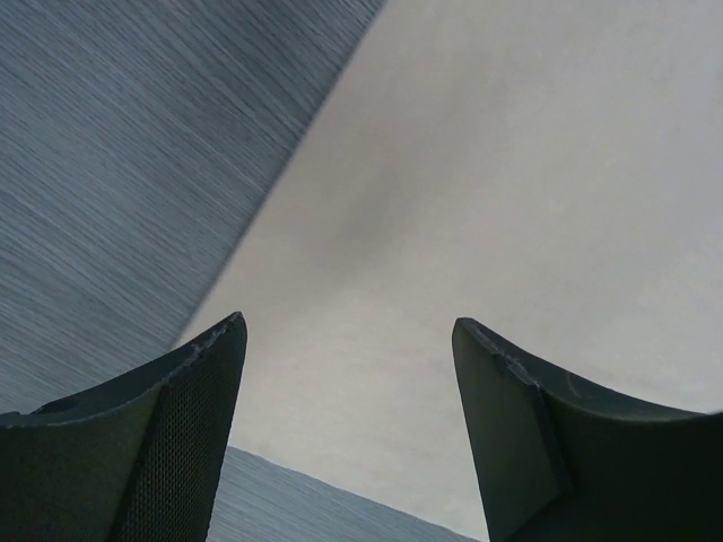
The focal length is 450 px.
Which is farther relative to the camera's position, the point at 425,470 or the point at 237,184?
the point at 425,470

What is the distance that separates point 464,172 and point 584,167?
0.227 feet

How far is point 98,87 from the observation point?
0.200m

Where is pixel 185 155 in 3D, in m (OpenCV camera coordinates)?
(-0.086, -0.057, 0.214)

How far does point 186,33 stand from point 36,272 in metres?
0.139

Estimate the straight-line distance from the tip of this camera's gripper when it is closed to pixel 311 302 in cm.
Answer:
9.8

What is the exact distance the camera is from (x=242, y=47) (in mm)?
204

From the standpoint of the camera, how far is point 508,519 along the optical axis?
100mm

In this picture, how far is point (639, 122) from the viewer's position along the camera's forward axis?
0.790 feet

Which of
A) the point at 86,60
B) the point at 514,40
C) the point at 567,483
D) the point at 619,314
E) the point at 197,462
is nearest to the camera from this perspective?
the point at 567,483

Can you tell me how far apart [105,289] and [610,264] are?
11.18 inches

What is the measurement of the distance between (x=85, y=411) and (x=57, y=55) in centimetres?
19.3

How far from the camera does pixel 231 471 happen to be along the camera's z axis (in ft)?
0.883

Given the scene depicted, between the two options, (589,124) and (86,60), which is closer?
(86,60)

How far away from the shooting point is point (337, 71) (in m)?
0.213

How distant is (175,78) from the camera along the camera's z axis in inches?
8.02

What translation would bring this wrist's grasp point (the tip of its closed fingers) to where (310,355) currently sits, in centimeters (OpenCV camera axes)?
(-2.7, 2.8, 10.4)

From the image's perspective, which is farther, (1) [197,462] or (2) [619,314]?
(2) [619,314]

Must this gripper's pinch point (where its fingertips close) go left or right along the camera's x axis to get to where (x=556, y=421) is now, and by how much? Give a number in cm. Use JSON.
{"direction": "right", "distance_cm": 3.7}

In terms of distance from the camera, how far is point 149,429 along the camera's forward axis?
7.9cm

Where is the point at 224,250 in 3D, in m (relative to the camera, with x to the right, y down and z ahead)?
(-0.072, -0.012, 0.230)

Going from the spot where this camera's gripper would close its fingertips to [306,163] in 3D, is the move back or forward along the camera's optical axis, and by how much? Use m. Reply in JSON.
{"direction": "forward", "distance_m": 0.074}

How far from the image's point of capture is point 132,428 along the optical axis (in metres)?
0.073

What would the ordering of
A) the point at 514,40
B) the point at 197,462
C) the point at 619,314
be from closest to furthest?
the point at 197,462, the point at 514,40, the point at 619,314

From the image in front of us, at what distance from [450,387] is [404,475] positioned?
6.9 cm

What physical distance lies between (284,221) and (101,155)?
9.1 cm

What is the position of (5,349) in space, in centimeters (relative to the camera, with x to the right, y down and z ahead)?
(-18.6, 4.0, 22.8)
